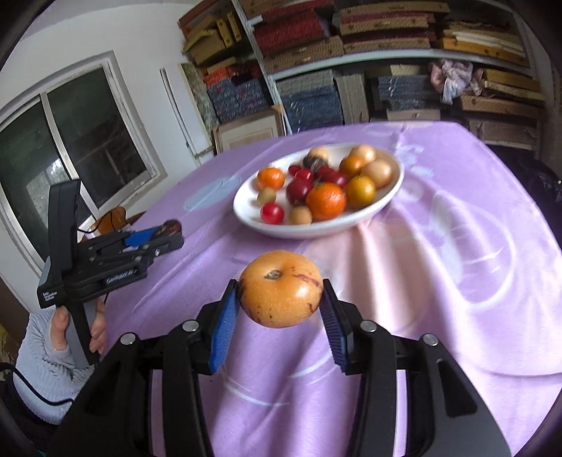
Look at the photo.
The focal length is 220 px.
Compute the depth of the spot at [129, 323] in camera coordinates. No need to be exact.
around 24 cm
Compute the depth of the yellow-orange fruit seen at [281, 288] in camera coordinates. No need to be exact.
around 10 cm
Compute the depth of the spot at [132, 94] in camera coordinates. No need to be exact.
around 103 cm
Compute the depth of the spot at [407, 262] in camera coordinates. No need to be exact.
around 18 cm
